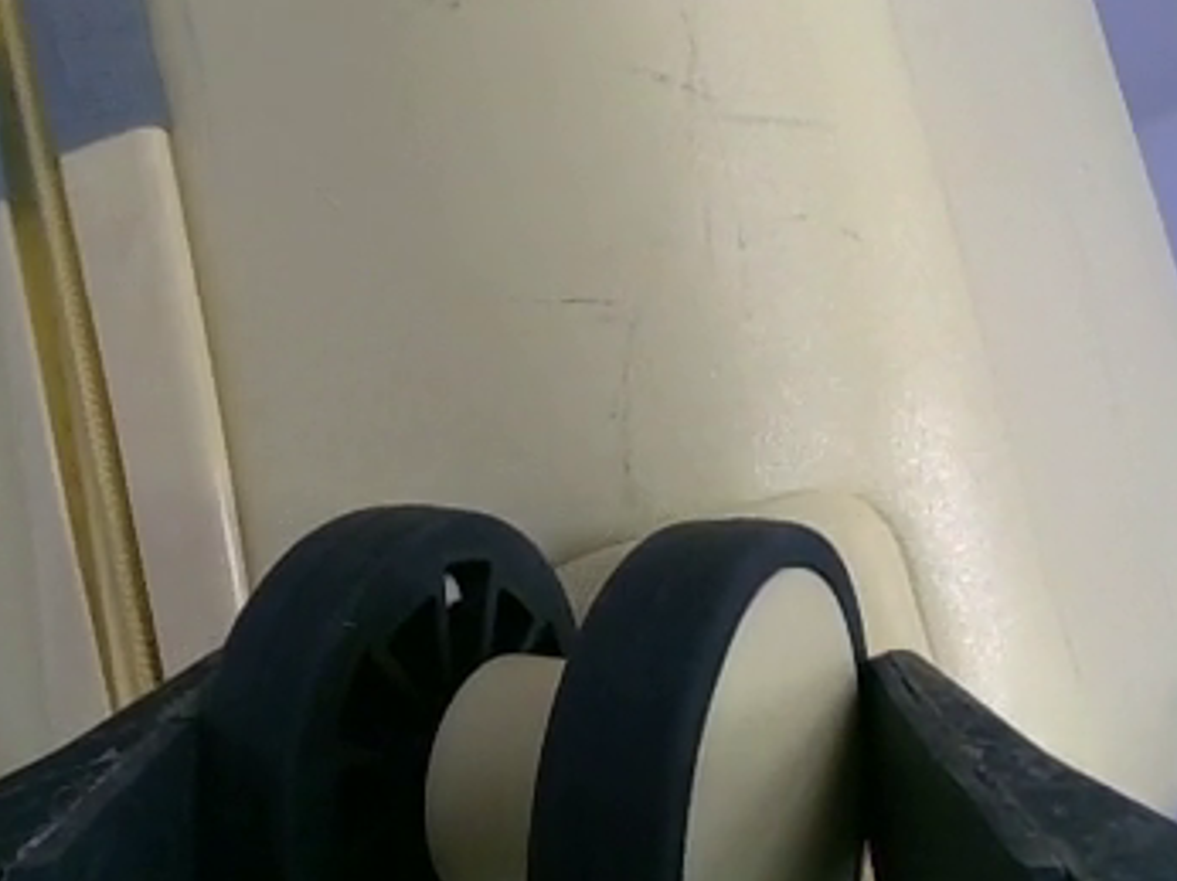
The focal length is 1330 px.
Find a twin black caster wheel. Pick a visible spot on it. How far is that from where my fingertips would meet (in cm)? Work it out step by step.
Where the fingertips would meet: at (557, 672), depth ≈ 14.9 cm
Twin black caster wheel: at (406, 692), depth ≈ 12.8 cm
Forward = object depth - fingertip depth = 12.8 - 14.9 = -2.1 cm
Right of the fingertips ≈ -1.4 cm
Down from the fingertips ≈ 0.0 cm
Distance = sqrt(forward^2 + right^2 + down^2) = sqrt((-2.1)^2 + (-1.4)^2 + 0.0^2) = 2.5 cm
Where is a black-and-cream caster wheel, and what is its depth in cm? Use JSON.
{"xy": [369, 624], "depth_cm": 12.4}
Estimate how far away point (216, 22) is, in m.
0.197
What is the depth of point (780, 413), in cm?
17.5
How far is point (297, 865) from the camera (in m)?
0.116
